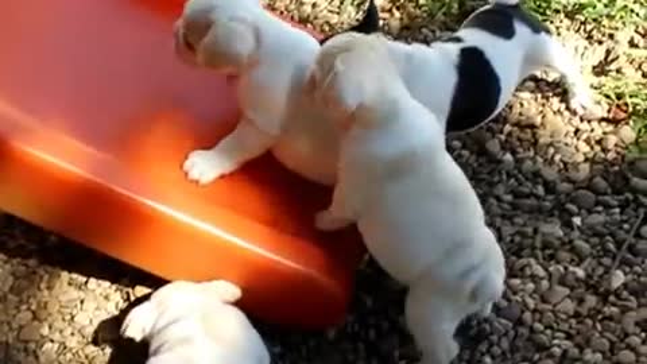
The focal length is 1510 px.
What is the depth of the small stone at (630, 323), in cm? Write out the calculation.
Opposite edges: (630, 311), (630, 332)
True size ≈ 2.9 cm
Size in the image = 332 - 311 = 21 px
Depth = focal length × true size / size in the image = 1510 × 2.9 / 21 = 208.5 cm
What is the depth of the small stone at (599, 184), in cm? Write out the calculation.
Opposite edges: (589, 185), (609, 185)
True size ≈ 3.0 cm
Size in the image = 609 - 589 = 20 px
Depth = focal length × true size / size in the image = 1510 × 3.0 / 20 = 226.5 cm
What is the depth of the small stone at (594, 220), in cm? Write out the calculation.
Opposite edges: (583, 220), (606, 219)
True size ≈ 3.4 cm
Size in the image = √((606 - 583)² + (220 - 219)²) = 23 px
Depth = focal length × true size / size in the image = 1510 × 3.4 / 23 = 223.2 cm
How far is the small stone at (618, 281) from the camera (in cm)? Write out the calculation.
Opposite edges: (615, 270), (615, 289)
True size ≈ 2.8 cm
Size in the image = 289 - 270 = 19 px
Depth = focal length × true size / size in the image = 1510 × 2.8 / 19 = 222.5 cm
